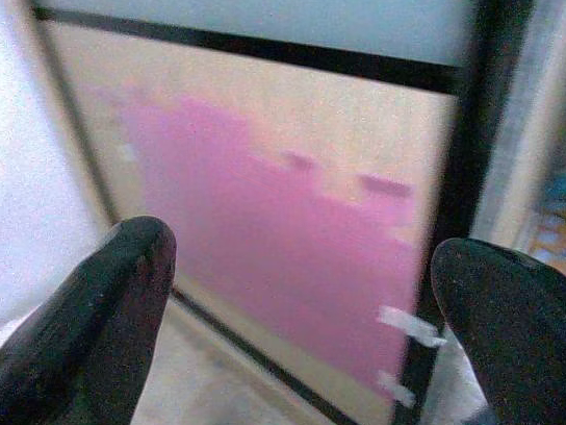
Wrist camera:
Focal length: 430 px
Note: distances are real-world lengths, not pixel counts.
(1) What's the length of the vector from point (125, 272) to point (265, 123)?
Solution: About 0.374 meters
(2) closer one? point (105, 204) / point (414, 330)
Solution: Point (414, 330)
(3) Is the gap between the camera and point (362, 66) smaller than 0.45 meters? Reply YES or NO.
Solution: YES
(4) depth from camera for point (265, 123)
Solution: About 0.431 meters
(5) Please report the distance between the lens and point (125, 272).
Solution: About 0.071 meters
(6) Who's farther from the camera here, point (453, 226) or point (147, 327)?
Solution: Point (453, 226)
(7) Quick check: how far is point (105, 204) from point (362, 66)?
Solution: About 0.837 meters
